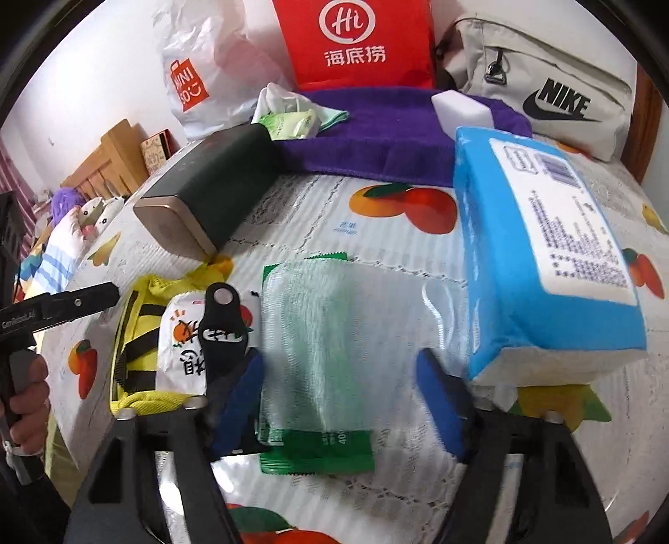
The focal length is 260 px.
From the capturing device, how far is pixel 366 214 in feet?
0.610

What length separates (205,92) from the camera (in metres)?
0.296

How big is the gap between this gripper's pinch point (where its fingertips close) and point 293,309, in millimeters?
35

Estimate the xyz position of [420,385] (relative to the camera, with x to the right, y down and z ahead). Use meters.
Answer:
(0.036, 0.044, 0.104)

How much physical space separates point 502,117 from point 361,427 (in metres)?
0.339

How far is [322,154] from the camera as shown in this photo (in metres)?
0.206

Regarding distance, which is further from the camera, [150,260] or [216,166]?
[150,260]

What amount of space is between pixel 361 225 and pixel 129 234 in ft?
0.999

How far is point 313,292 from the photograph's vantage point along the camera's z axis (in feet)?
0.456

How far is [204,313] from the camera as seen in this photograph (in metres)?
0.124

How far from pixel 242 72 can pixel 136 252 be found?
12.62 inches

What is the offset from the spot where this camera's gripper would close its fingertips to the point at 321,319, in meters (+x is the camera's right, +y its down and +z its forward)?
(-0.011, -0.019, 0.002)

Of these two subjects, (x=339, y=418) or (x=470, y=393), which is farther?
(x=339, y=418)

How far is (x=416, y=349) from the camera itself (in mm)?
124

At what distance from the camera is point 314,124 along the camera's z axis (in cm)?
24.5

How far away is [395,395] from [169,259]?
220 mm

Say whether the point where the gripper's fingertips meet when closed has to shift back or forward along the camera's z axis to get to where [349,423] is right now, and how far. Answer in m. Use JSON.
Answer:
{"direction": "back", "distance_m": 0.023}

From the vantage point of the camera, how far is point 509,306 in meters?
0.070

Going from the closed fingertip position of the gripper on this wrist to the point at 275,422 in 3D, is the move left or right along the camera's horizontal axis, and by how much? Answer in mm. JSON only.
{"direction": "left", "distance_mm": 31}

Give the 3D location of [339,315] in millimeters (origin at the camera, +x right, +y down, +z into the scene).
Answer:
(0, 16, 135)

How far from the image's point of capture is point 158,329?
0.116 meters

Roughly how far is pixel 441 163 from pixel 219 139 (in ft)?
0.635

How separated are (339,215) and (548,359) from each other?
0.165 metres

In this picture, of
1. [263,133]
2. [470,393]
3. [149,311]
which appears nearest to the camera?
[470,393]

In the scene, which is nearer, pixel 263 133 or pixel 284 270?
pixel 284 270

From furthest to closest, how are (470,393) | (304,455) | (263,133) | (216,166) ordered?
1. (263,133)
2. (216,166)
3. (304,455)
4. (470,393)

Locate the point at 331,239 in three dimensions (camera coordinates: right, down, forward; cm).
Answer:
(-0.6, -3.2, 17.8)
